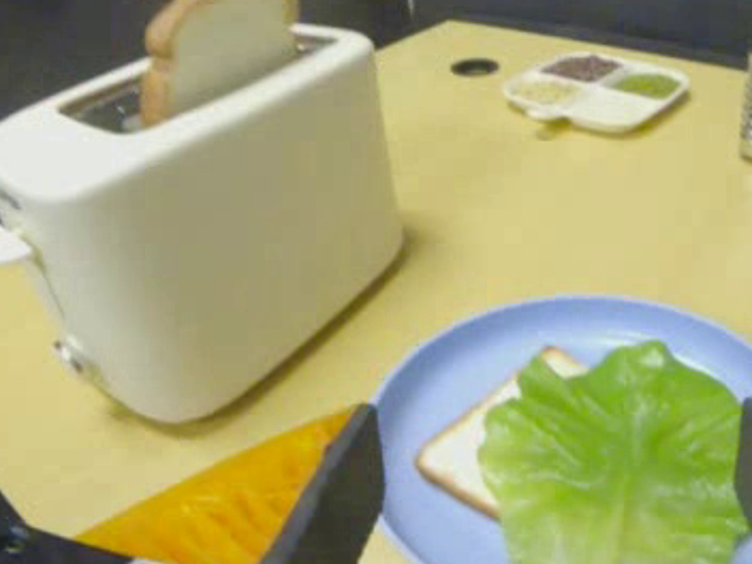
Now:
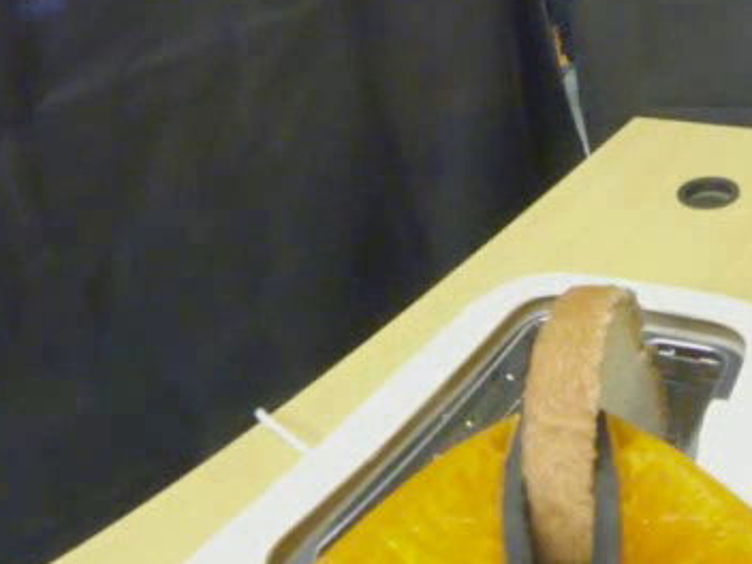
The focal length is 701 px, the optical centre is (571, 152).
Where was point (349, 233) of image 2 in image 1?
hidden
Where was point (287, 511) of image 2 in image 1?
[82, 87]
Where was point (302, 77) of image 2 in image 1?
out of view
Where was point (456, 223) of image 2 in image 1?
hidden
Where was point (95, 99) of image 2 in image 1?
out of view
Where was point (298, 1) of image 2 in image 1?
out of view
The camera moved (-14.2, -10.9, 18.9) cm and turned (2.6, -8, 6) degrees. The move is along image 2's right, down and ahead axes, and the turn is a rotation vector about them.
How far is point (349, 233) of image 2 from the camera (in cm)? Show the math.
Match in image 1: hidden, so can't triangulate
Estimated depth ≈ 67.9 cm
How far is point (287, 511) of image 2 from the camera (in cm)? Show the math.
Match in image 1: (82, 87)
Lens distortion: too large to triangulate
Estimated depth ≈ 15.1 cm
